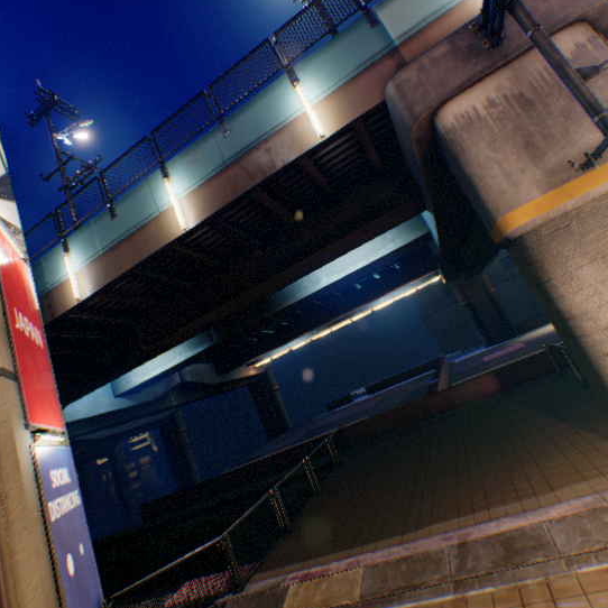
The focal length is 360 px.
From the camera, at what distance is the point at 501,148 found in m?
7.22

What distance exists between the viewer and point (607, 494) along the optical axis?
19.2ft

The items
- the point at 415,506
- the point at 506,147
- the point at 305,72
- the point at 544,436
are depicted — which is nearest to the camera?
the point at 506,147

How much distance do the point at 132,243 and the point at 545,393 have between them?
1500 cm

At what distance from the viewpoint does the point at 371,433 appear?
1717 cm

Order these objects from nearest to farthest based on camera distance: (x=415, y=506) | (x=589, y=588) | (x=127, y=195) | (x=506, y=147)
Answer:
1. (x=589, y=588)
2. (x=506, y=147)
3. (x=415, y=506)
4. (x=127, y=195)

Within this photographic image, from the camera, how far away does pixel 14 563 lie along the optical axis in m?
5.15

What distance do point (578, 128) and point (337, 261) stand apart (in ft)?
40.5

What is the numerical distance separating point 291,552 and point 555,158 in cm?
1046

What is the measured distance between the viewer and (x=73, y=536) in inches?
278

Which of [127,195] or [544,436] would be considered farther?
[127,195]

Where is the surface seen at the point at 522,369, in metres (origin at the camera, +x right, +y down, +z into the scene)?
(8.97, 2.64, 14.99)

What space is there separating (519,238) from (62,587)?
10023mm

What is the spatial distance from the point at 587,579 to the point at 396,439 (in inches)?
423

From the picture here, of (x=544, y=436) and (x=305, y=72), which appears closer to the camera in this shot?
(x=544, y=436)

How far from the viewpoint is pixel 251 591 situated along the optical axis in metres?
7.82

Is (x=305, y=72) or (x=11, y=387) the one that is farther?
(x=305, y=72)

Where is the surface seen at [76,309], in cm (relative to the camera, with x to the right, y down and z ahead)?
(-878, 14, 1387)

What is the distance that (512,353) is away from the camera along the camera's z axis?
80.1 feet

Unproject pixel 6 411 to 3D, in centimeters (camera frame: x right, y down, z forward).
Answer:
(-473, 167, 579)

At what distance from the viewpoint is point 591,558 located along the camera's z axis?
16.7 ft

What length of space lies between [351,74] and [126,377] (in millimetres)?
21959

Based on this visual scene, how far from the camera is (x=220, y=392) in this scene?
35.8m
